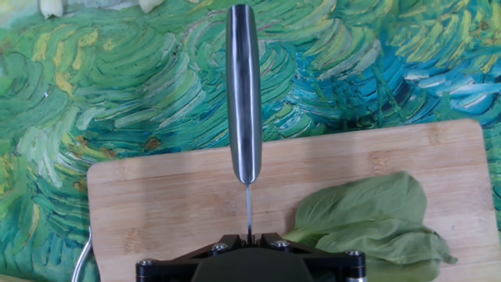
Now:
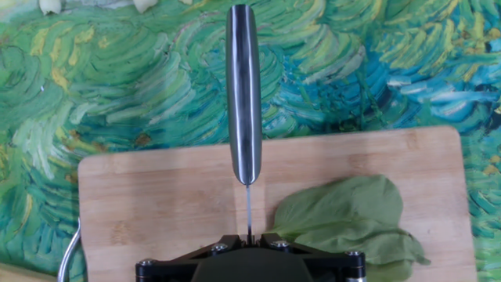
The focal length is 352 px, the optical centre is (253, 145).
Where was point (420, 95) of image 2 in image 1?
[439, 89]
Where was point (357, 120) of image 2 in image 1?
[375, 116]
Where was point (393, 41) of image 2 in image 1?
[409, 35]
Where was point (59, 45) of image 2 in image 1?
[62, 49]
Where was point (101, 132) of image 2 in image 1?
[109, 138]
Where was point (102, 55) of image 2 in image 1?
[108, 58]
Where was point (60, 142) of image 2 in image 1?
[67, 149]
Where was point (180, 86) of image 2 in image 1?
[190, 87]
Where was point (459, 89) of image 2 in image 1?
[479, 81]
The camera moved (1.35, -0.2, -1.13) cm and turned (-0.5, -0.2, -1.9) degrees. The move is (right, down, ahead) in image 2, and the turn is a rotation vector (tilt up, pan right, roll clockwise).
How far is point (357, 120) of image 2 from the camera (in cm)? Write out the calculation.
Match in image 1: (375, 116)
Lens distortion: small
With the camera's turn undone = (375, 116) rotated by (0.5, 0.2, 1.9) degrees = (377, 117)
Disparity in x = 377 - 357 = 20 px
Pixels from centre = 377 - 253 = 124 px
Depth = (focal length · move right - pixels from centre · move ahead) / disparity = (352 · 1.35 - 124 · (-1.13)) / 20 = (475.2 - (-140.12)) / 20 = 615.32 / 20 = 30.8 cm
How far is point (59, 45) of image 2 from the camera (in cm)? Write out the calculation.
Match in image 1: (62, 49)
Lens distortion: small
With the camera's turn undone = (62, 49) rotated by (0.5, 0.2, 1.9) degrees = (66, 40)
Disparity in x = 66 - 59 = 7 px, too small to triangulate
Estimated depth ≈ 32.5 cm
